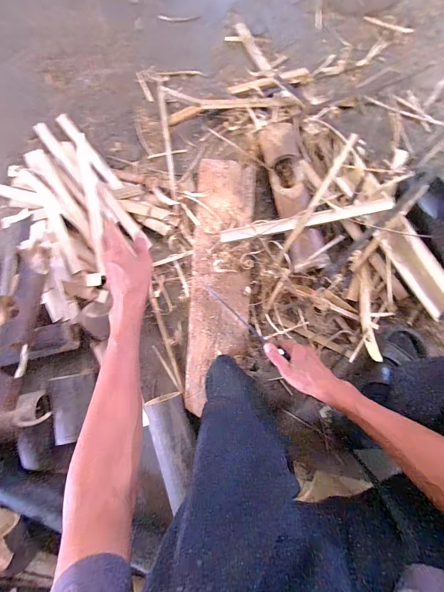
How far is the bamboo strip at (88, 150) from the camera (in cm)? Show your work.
Opposite edges: (60, 115), (118, 189)
Physical size ≈ 22.1 cm
Size in pixels = √((118 - 60)² + (189 - 115)²) = 94 px
Focal length ≈ 290 px
Distance = focal length × physical size / size in pixels = 290 × 22.1 / 94 = 68.2 cm
